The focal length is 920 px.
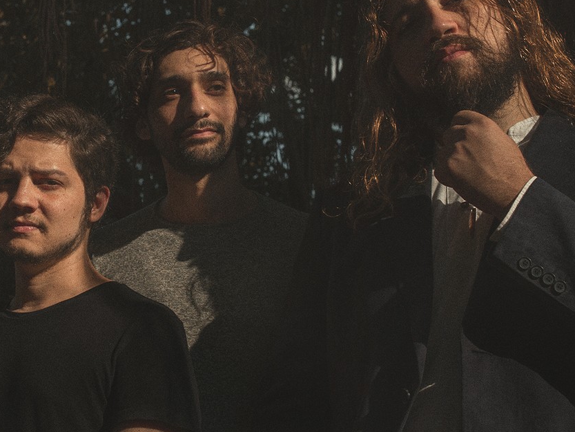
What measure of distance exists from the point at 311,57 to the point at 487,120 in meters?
1.47

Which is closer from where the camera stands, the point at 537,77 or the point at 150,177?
the point at 537,77

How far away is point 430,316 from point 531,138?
0.36 meters

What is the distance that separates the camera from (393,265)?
1.69 metres

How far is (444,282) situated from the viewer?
5.47 ft

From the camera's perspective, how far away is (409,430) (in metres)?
1.58

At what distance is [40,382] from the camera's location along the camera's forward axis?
1.65m

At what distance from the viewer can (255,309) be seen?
6.99ft

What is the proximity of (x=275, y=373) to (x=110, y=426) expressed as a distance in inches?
13.4

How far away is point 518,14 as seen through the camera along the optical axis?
1.91 meters

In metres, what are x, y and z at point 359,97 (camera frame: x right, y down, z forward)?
(0.17, -0.28, 2.20)

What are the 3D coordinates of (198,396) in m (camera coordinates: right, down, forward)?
(-0.17, 0.35, 1.79)

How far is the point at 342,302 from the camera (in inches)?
68.9

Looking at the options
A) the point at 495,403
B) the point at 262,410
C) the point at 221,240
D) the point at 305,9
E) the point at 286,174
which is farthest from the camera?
the point at 286,174

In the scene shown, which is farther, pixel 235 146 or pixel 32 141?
pixel 235 146

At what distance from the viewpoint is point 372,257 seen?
5.69 ft

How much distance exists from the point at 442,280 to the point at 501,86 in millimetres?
386

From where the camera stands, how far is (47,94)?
2.26 m

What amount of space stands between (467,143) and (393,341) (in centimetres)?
37

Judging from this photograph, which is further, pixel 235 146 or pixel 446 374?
pixel 235 146

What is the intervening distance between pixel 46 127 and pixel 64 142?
54mm

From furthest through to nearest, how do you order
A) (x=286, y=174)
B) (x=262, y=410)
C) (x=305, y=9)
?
(x=286, y=174), (x=305, y=9), (x=262, y=410)

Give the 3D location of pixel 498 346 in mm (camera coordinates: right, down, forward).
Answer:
(332, 207, 1494)
